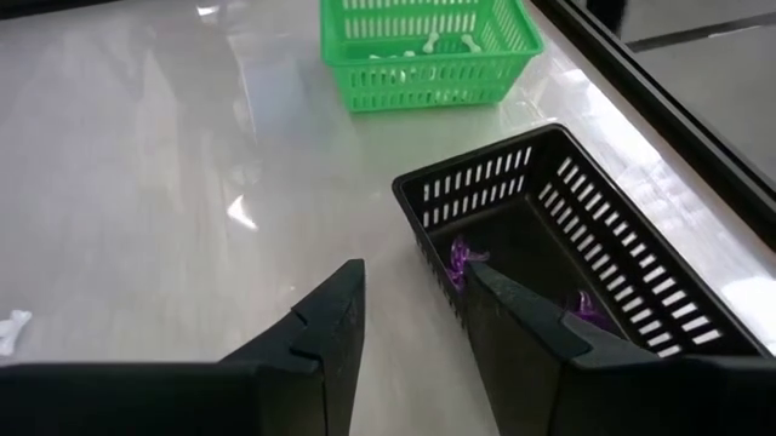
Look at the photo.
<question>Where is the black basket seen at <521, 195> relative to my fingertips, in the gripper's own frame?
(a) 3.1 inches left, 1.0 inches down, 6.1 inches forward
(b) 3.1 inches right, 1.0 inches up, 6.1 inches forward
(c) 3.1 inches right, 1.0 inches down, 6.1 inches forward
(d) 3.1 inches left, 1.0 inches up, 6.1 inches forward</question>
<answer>c</answer>
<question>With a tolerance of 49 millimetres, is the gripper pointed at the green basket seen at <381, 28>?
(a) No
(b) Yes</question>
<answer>a</answer>
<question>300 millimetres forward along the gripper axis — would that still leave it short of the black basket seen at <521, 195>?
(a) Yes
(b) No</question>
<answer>b</answer>
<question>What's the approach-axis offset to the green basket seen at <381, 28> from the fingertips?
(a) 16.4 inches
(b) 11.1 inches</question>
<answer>b</answer>
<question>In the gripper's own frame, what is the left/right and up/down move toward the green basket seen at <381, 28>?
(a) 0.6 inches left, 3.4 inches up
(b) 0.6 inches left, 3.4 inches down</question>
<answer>a</answer>
